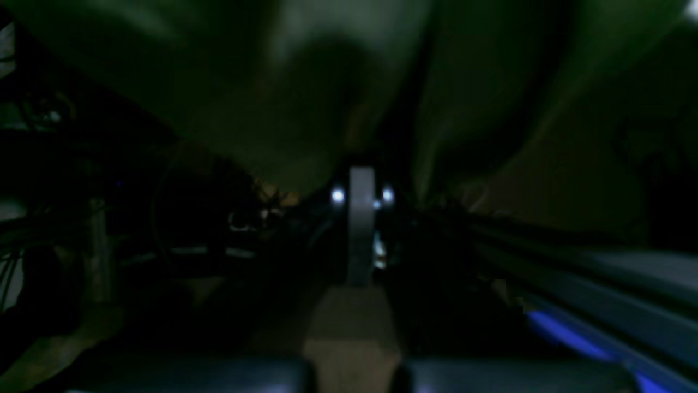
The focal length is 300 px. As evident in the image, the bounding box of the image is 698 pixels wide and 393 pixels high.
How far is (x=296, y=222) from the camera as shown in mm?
87

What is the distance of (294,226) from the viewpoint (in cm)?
8.5
